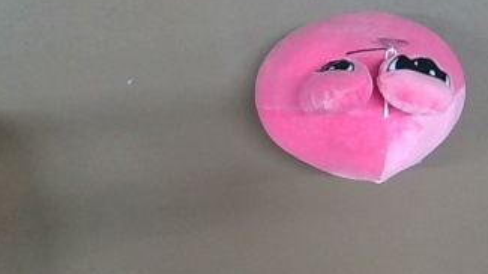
If someone blew on the toy from the side facing away from the middle of the photo, which way would it drift in the image, right or left? Answer: Left
Does the toy come before or after the image centre in a left-to-right scan? Answer: After
